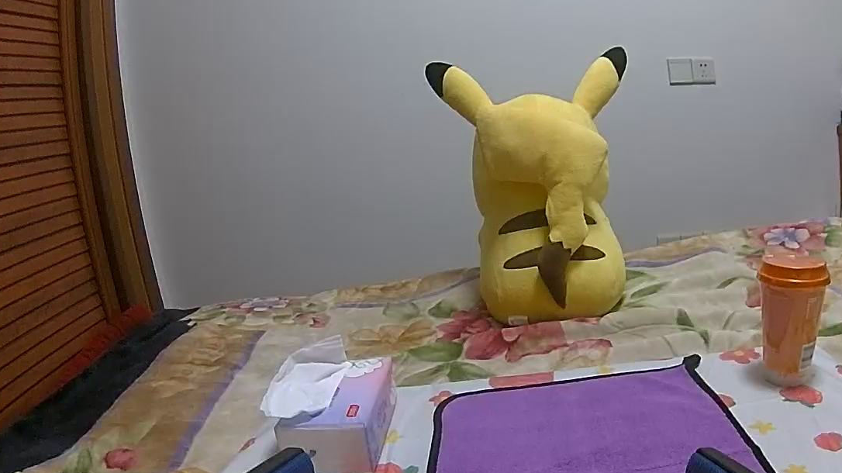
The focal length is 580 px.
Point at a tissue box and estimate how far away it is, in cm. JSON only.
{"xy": [345, 435], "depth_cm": 50.0}
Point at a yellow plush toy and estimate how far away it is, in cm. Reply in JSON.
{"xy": [552, 257], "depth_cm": 83.5}
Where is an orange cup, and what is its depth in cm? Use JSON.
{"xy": [793, 281], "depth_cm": 54.0}
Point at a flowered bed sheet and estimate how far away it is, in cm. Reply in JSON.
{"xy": [690, 298], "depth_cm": 91.7}
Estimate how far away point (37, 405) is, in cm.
57.5
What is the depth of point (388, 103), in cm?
172.9
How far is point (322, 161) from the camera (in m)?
1.772
